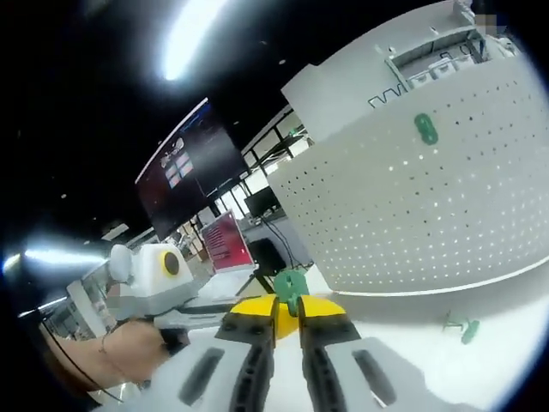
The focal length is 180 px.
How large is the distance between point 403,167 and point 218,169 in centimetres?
55.3

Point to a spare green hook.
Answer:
[463,329]

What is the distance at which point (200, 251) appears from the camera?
4.45 m

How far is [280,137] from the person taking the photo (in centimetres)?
400.9

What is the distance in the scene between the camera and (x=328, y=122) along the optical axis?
8.250 feet

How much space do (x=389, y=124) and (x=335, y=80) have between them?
2736 millimetres

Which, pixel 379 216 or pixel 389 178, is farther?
pixel 379 216

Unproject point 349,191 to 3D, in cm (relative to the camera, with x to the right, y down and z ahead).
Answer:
(11.3, -3.3, 30.6)

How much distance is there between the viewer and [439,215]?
0.687 feet

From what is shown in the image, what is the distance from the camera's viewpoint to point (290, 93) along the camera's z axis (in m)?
2.61

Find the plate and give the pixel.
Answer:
(429, 215)

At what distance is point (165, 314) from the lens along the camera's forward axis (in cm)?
11.0

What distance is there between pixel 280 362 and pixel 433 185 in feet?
1.53

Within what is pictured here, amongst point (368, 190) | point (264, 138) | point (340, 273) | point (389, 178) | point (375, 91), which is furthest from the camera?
point (264, 138)

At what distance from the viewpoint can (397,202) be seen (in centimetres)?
25.4

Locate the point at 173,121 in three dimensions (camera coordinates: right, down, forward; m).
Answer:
(-1.687, -1.350, 2.117)

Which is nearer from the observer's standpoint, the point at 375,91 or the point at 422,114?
the point at 422,114

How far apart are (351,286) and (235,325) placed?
0.42 meters

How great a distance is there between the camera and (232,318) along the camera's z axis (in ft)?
0.23
